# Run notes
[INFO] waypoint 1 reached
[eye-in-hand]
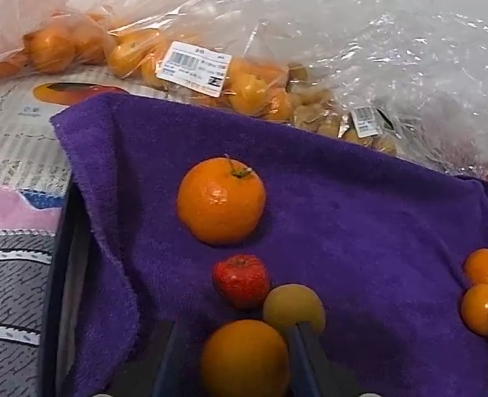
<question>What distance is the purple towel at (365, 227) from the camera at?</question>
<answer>0.244 metres</answer>
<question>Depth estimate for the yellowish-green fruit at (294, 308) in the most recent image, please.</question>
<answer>0.146 metres</answer>
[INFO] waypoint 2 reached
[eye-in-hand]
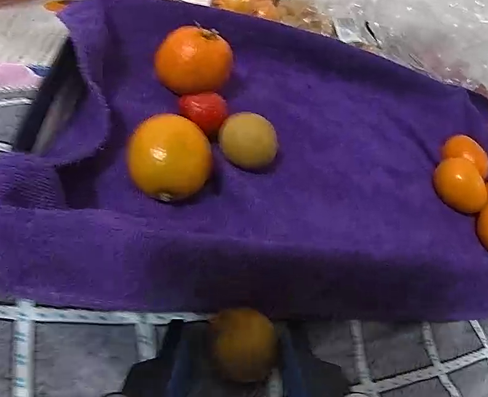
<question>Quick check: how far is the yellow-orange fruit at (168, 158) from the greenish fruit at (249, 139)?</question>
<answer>0.046 metres</answer>
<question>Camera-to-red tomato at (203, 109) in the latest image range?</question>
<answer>0.175 metres</answer>
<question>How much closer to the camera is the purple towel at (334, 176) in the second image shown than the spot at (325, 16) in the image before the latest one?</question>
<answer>0.117 metres</answer>
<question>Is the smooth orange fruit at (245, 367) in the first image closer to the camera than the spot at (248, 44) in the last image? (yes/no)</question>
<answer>yes</answer>
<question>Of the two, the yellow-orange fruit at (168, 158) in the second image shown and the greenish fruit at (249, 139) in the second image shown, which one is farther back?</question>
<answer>the greenish fruit</answer>
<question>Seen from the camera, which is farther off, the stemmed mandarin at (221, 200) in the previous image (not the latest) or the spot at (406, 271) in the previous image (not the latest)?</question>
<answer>the spot at (406, 271) in the previous image (not the latest)</answer>
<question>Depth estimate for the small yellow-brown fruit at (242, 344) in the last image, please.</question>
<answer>0.106 metres</answer>
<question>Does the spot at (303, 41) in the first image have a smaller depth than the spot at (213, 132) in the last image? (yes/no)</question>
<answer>no</answer>
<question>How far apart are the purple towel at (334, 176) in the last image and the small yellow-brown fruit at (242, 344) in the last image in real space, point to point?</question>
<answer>0.120 metres</answer>
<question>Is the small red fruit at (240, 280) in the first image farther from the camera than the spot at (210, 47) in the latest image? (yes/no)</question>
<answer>no</answer>
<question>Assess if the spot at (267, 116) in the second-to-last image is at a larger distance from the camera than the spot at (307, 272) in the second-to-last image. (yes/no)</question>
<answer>yes</answer>
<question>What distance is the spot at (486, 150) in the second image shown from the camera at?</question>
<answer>0.270 metres</answer>
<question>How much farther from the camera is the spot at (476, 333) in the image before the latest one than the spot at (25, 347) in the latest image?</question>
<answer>0.104 metres</answer>
